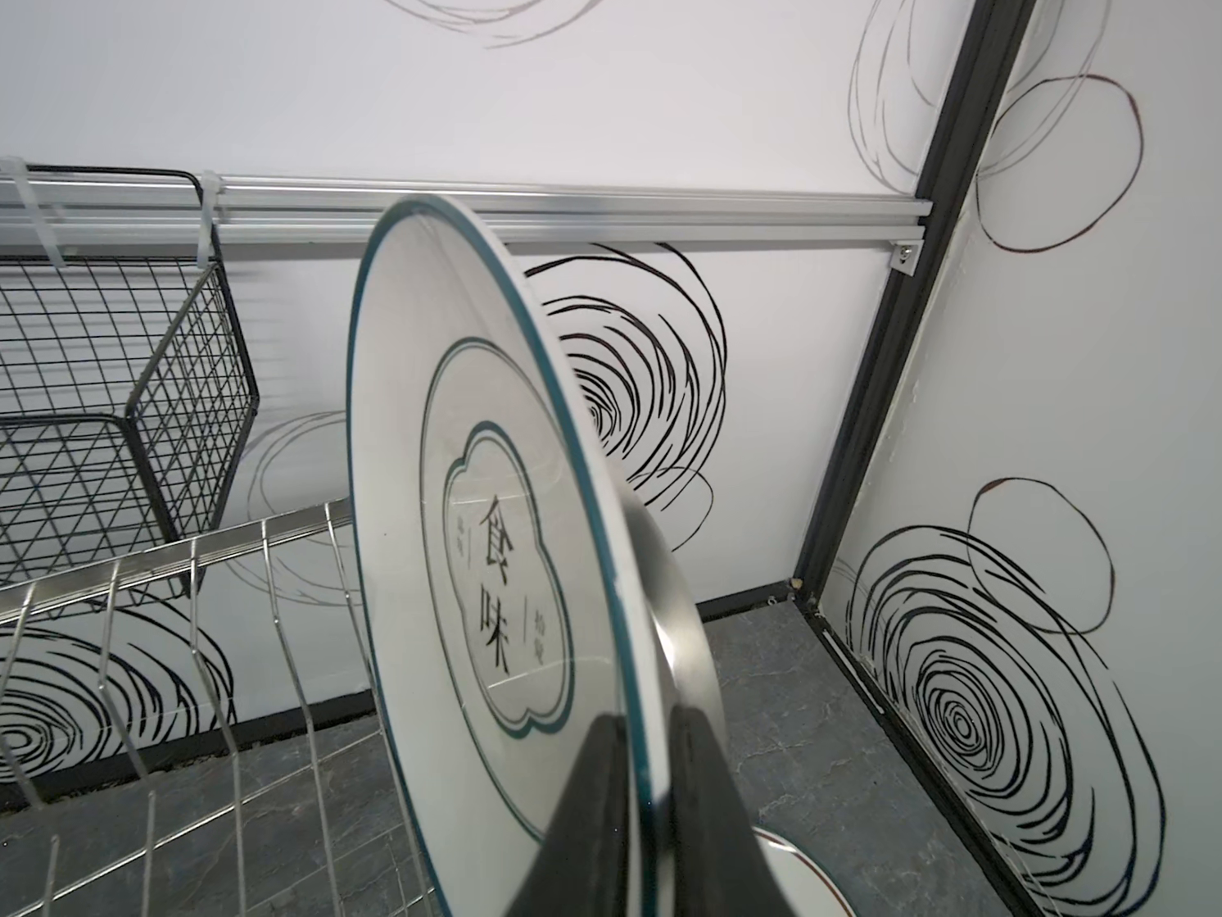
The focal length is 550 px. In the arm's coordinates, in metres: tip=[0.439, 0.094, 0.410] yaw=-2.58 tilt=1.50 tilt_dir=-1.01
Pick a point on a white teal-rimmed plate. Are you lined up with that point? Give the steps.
White teal-rimmed plate: at (513, 642)
Spot straight below the gripper: (639, 736)
Offset right in the image: about -0.035 m
Offset up in the image: about 0.052 m
Image right, in the arm's axes = (cos(yaw), sin(yaw)) = (cos(-2.58), sin(-2.58)) = (-0.846, -0.533)
Image up, in the arm's axes = (-sin(yaw), cos(yaw)) = (0.533, -0.846)
Move = offset right * image right + offset up * image up = -0.035 * (-0.846, -0.533) + 0.052 * (0.533, -0.846) = (0.057, -0.025) m
Goal = tip + move = (0.439, 0.094) + (0.057, -0.025) = (0.496, 0.069) m
Distance to move = sqrt(0.057^2 + (-0.025)^2) = 0.062 m
Lined up (within 0.02 m)? 0.062 >= 0.02, so no
